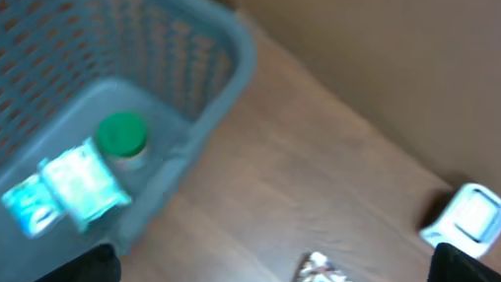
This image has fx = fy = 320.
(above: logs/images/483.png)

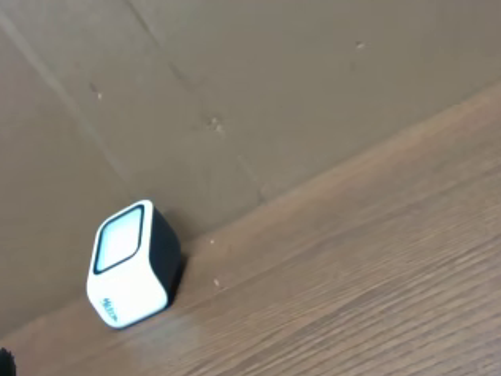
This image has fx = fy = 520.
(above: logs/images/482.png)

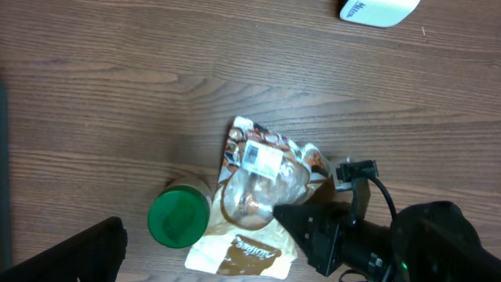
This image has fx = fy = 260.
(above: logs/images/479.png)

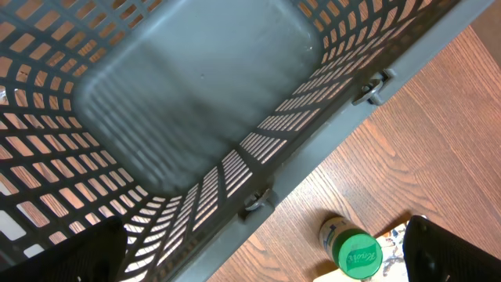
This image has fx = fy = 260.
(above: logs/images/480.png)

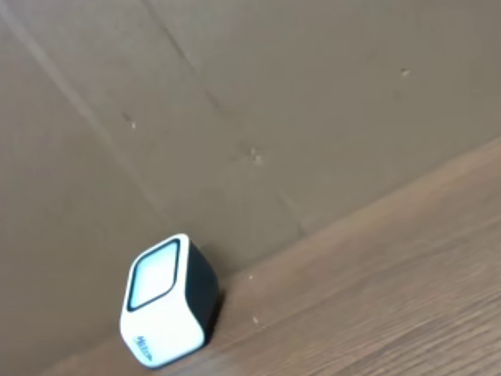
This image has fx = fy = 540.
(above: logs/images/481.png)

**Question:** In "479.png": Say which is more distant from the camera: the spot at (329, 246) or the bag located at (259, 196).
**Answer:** Probably the bag located at (259, 196).

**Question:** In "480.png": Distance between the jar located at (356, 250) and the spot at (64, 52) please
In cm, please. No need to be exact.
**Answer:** Approximately 46cm.

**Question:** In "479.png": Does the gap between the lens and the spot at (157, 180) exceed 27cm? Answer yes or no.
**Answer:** Yes

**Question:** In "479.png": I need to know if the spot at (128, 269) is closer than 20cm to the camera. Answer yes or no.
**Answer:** No

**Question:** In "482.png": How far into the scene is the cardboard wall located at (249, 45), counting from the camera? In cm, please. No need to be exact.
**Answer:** Around 58cm.

